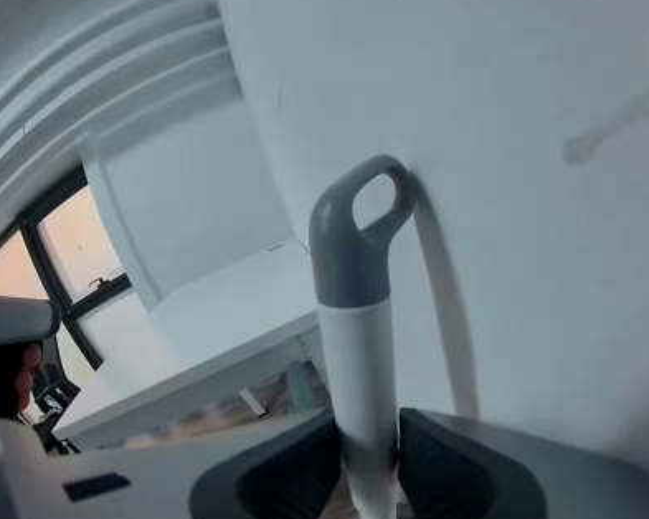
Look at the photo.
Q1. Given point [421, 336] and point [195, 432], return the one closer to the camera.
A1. Point [421, 336] is in front.

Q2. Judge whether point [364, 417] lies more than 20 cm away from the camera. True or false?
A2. false

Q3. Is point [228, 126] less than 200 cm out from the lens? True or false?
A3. true

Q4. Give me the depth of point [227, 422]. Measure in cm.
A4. I'd say 128 cm.

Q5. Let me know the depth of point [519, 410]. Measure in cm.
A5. The camera is 6 cm from point [519, 410].

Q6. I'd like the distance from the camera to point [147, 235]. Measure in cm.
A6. Maybe 143 cm.

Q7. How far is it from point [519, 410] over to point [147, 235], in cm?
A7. 181 cm

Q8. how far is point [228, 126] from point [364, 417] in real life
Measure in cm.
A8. 167 cm

